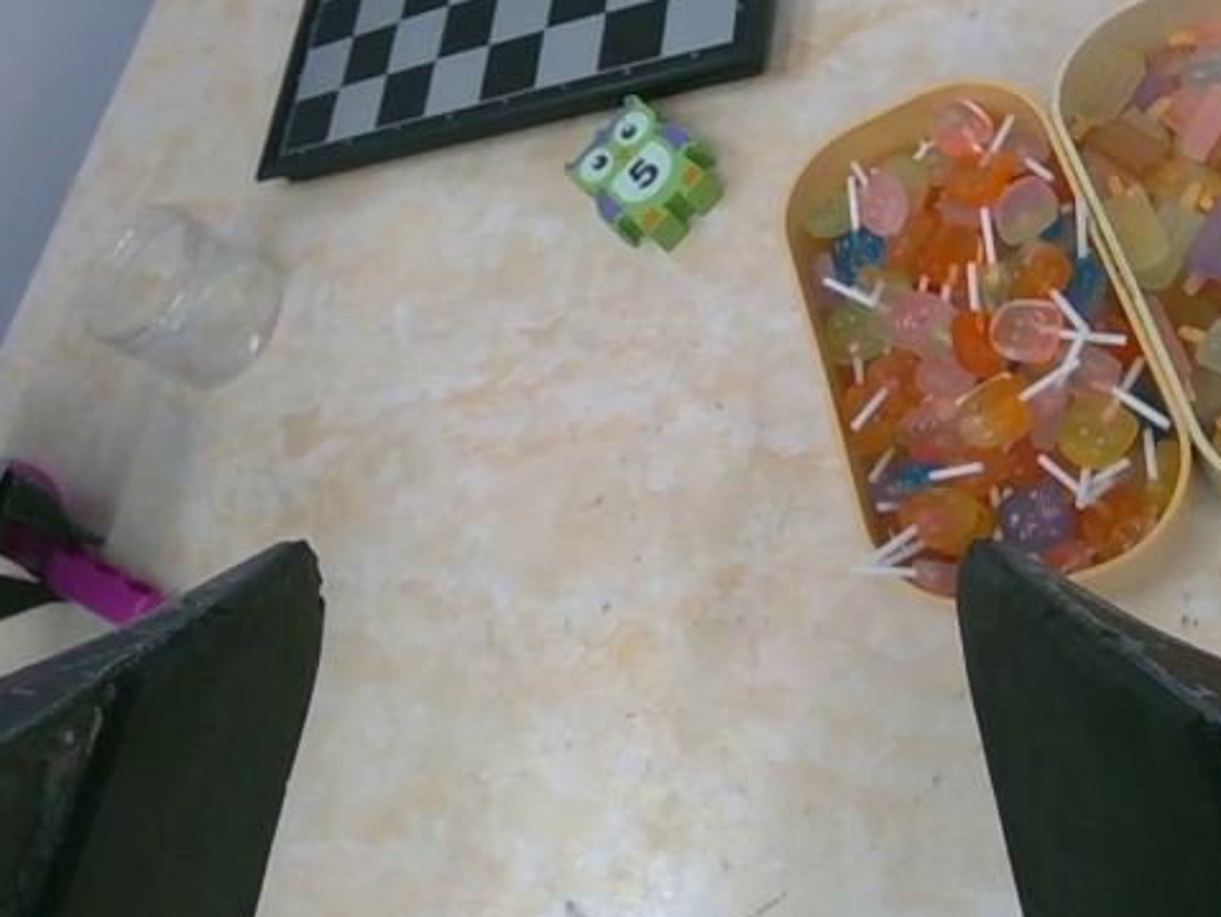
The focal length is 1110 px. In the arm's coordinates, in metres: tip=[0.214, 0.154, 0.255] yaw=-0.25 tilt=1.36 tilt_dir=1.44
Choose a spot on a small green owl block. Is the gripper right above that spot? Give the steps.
Small green owl block: pixel (647, 177)
Where the gripper would land: (1030, 785)
Gap right in the image ≈ -0.123 m
Gap up in the image ≈ 0.261 m
Image right, in the arm's axes = (cos(yaw), sin(yaw)) = (cos(-0.25), sin(-0.25)) = (0.969, -0.247)
Image up, in the arm's axes = (-sin(yaw), cos(yaw)) = (0.247, 0.969)
Move = gap right × image right + gap up × image up = -0.123 × (0.969, -0.247) + 0.261 × (0.247, 0.969) = (-0.055, 0.283) m
New position = tip + move = (0.214, 0.154) + (-0.055, 0.283) = (0.159, 0.437) m
Length of the move = √((-0.055)² + 0.283²) = 0.288 m
Lined up (within 0.02 m)? 0.288 ≥ 0.02, so no
